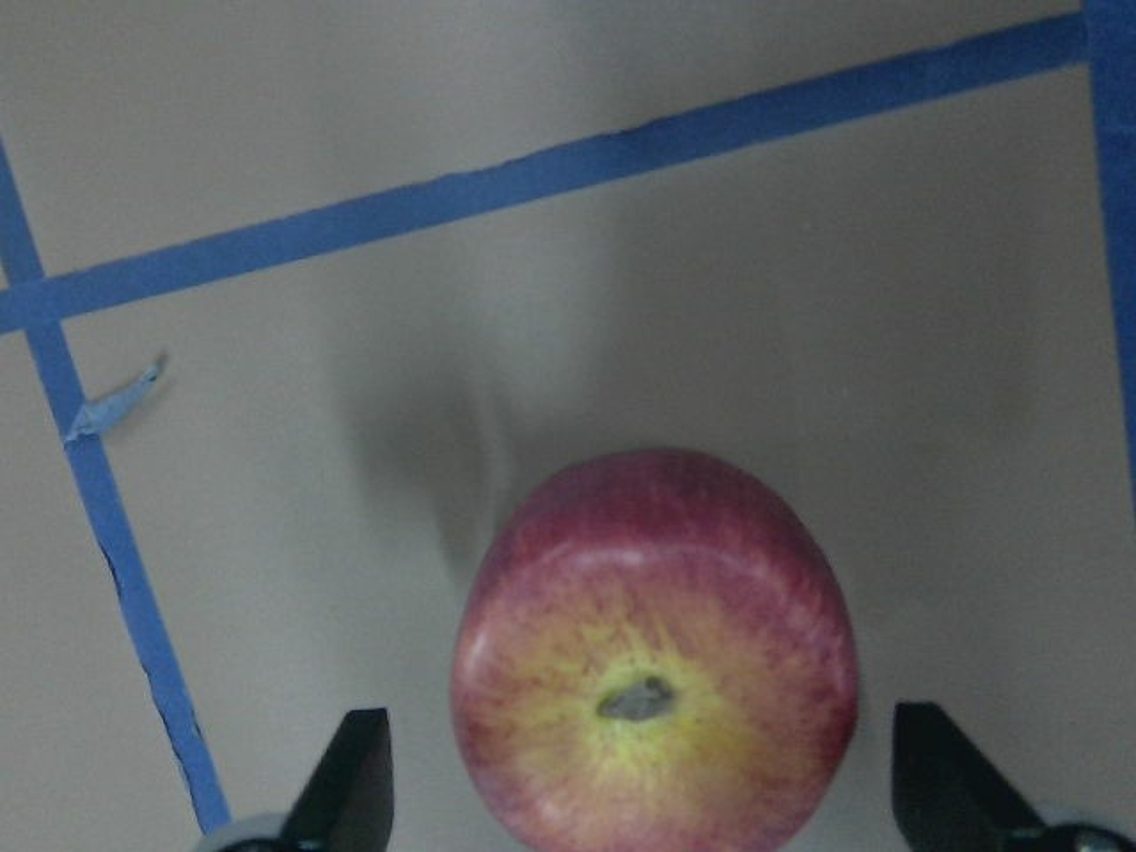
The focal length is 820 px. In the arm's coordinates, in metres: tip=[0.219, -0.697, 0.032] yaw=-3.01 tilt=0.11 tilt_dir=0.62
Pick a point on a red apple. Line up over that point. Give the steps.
Red apple: at (652, 687)
Going straight down, the gripper lands at: (636, 724)
Error right in the image: about 0.004 m
Error up in the image: about 0.022 m
Image right, in the arm's axes = (cos(yaw), sin(yaw)) = (cos(-3.01), sin(-3.01)) = (-0.991, -0.131)
Image up, in the arm's axes = (-sin(yaw), cos(yaw)) = (0.131, -0.991)
Move = error right * image right + error up * image up = 0.004 * (-0.991, -0.131) + 0.022 * (0.131, -0.991) = (-0.001, -0.022) m
Target = tip + move = (0.219, -0.697) + (-0.001, -0.022) = (0.218, -0.719) m
Length of the move = sqrt((-0.001)^2 + (-0.022)^2) = 0.022 m
Lined up before the move (within 0.02 m)? 0.022 >= 0.02, so no
